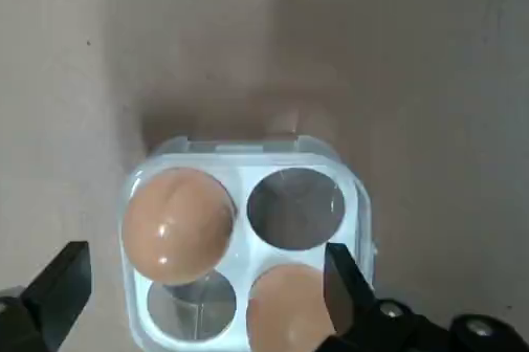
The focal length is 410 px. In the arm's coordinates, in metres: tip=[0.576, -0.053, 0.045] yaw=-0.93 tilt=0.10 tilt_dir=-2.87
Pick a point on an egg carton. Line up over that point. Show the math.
Egg carton: at (191, 323)
Where the gripper would land: (209, 250)
Error right in the image ≈ -0.012 m
Error up in the image ≈ -0.050 m
Image right, in the arm's axes = (cos(yaw), sin(yaw)) = (cos(-0.93), sin(-0.93)) = (0.598, -0.802)
Image up, in the arm's axes = (-sin(yaw), cos(yaw)) = (0.802, 0.598)
Move = error right × image right + error up × image up = -0.012 × (0.598, -0.802) + (-0.050) × (0.802, 0.598) = (-0.047, -0.020) m
Target = tip + move = (0.576, -0.053) + (-0.047, -0.020) = (0.529, -0.073) m
Distance to move = √((-0.047)² + (-0.020)²) = 0.051 m
Lined up to begin with (within 0.02 m)? 0.051 ≥ 0.02, so no
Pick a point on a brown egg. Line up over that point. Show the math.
Brown egg: at (179, 217)
Where the gripper would land: (209, 250)
Error right in the image ≈ -0.011 m
Error up in the image ≈ 0.016 m
Image right, in the arm's axes = (cos(yaw), sin(yaw)) = (cos(-0.93), sin(-0.93)) = (0.598, -0.802)
Image up, in the arm's axes = (-sin(yaw), cos(yaw)) = (0.802, 0.598)
Move = error right × image right + error up × image up = -0.011 × (0.598, -0.802) + 0.016 × (0.802, 0.598) = (0.006, 0.018) m
Target = tip + move = (0.576, -0.053) + (0.006, 0.018) = (0.582, -0.035) m
Distance to move = √(0.006² + 0.018²) = 0.019 m
Lined up to begin with (within 0.02 m)? 0.019 < 0.02, so yes
